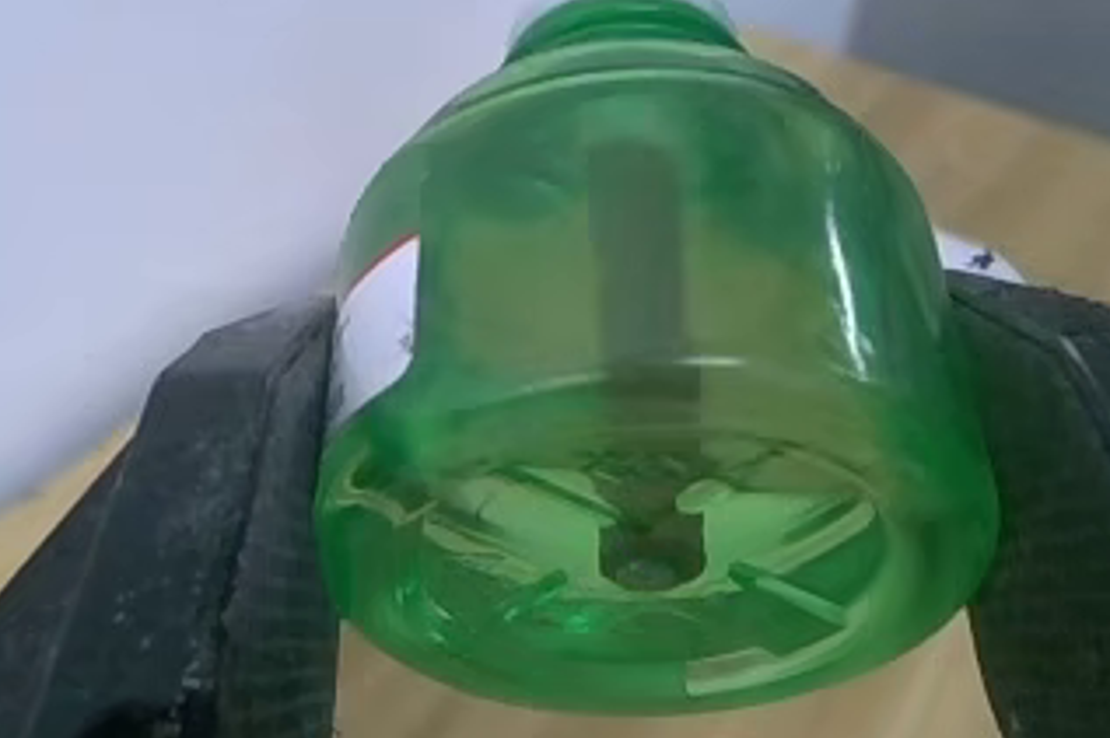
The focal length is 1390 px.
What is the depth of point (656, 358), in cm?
7.3
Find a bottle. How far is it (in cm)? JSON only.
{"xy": [653, 459], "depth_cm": 7.7}
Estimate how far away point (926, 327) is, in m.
0.083
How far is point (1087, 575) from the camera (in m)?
0.072
